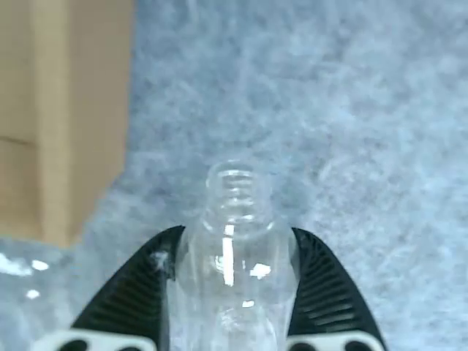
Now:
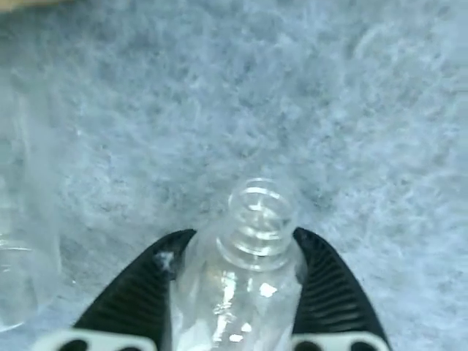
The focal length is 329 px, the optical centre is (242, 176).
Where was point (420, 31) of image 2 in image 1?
[366, 160]
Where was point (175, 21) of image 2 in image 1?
[184, 176]
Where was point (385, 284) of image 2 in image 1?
[385, 328]
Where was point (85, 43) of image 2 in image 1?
[119, 197]
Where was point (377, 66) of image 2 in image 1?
[340, 185]
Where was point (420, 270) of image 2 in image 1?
[411, 314]
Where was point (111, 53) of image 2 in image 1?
[139, 201]
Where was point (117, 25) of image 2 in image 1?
[141, 183]
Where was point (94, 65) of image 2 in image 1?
[127, 209]
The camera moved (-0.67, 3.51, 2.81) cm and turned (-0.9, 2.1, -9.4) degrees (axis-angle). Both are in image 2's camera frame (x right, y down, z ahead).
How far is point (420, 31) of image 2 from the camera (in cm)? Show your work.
Same point in image 1: (366, 160)
Lens distortion: small
Corrected for the turn = (366, 160) rotated by (0.9, -2.1, 9.4) degrees = (354, 174)
Parallax in y = 174 - 31 = 143 px
Pixels from centre = 174 - 176 = -2 px
Depth = (focal length * move down - pixels from centre * move ahead) / parallax = (329 * 3.51 - (-2) * 2.81) / 143 = (1154.79 - (-5.62)) / 143 = 1160.41 / 143 = 8.1 cm
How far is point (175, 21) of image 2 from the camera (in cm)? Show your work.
Same point in image 1: (184, 176)
Lens distortion: small
Corrected for the turn = (184, 176) rotated by (0.9, -2.1, 9.4) degrees = (173, 160)
Parallax in y = 160 - 21 = 139 px
Pixels from centre = 160 - 176 = -16 px
Depth = (focal length * move down - pixels from centre * move ahead) / parallax = (329 * 3.51 - (-16) * 2.81) / 139 = (1154.79 - (-44.96)) / 139 = 1199.75 / 139 = 8.6 cm
